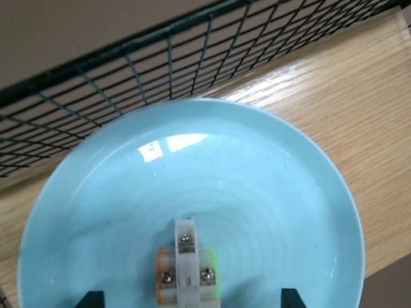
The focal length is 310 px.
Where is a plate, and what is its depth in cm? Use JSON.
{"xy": [100, 225], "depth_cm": 17.0}
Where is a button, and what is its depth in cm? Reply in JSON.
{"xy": [187, 286], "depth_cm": 14.4}
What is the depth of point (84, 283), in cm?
17.0
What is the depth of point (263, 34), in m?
0.126
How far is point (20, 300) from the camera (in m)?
0.152
